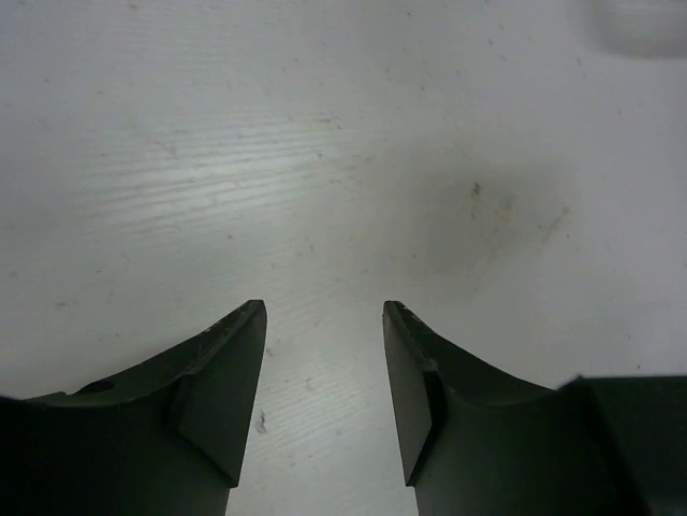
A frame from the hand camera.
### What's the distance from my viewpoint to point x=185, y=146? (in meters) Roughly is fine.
The camera is 0.20 m from point x=185, y=146.

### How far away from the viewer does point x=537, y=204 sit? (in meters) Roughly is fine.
0.31 m, roughly.

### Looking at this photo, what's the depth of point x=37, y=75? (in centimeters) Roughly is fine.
Point x=37, y=75 sits about 17 cm away.

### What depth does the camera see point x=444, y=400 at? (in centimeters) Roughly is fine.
The depth is 7 cm.

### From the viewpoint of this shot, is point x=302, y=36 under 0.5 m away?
yes

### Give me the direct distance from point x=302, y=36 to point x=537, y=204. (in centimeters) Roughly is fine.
It's about 21 cm.

